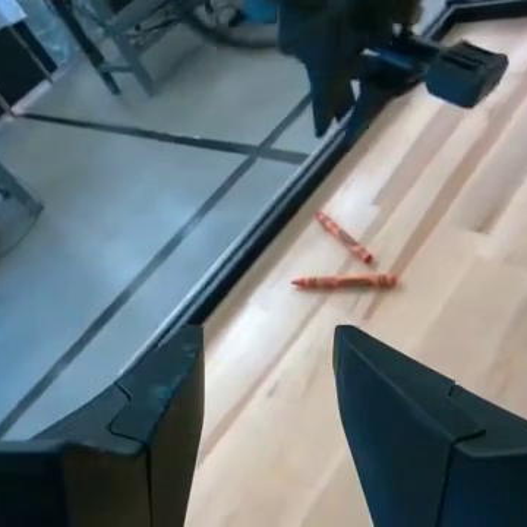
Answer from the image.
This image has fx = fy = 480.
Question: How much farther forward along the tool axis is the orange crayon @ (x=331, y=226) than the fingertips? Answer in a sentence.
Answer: To be level with the orange crayon @ (x=331, y=226), the gripper must still advance 0.351 meters.

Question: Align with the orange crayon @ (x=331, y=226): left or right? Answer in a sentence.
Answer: The lateral correction needed for the orange crayon @ (x=331, y=226) is to the right.

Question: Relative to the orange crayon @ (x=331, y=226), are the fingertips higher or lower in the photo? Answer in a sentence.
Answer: In the photo, the fingertips appear lower than the orange crayon @ (x=331, y=226).

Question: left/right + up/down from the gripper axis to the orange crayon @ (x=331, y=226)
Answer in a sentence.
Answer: The in-plane displacement from the gripper axis to the orange crayon @ (x=331, y=226) amounts to 0.086 meters right and 0.064 meters down.

